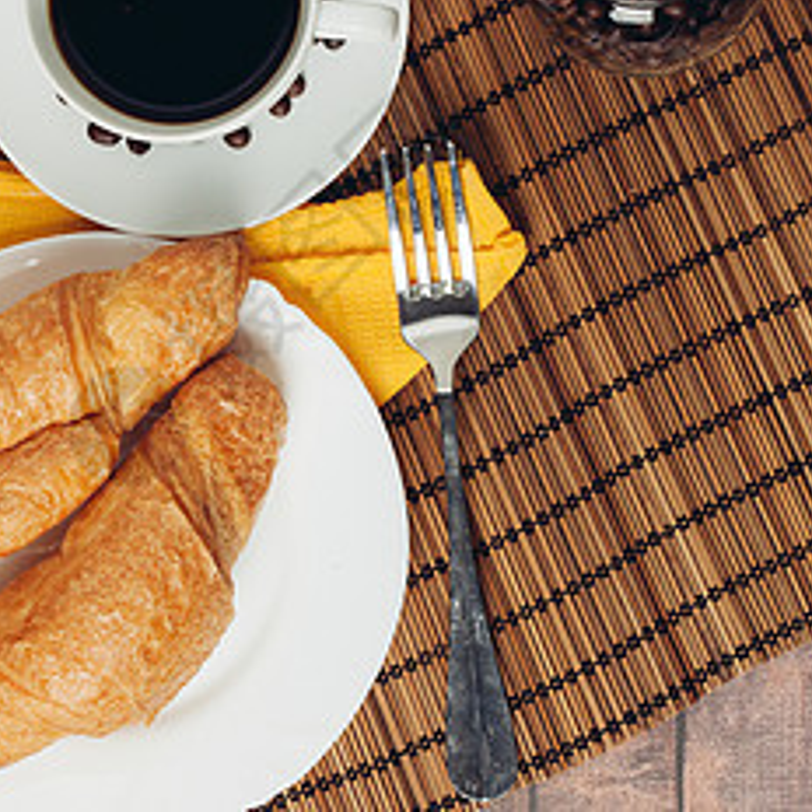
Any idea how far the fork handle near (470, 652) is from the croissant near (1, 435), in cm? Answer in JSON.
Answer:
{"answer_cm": 16.6}
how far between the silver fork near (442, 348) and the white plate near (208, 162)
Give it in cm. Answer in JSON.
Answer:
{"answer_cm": 9.5}
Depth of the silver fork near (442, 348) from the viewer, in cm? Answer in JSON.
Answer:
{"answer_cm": 63.6}
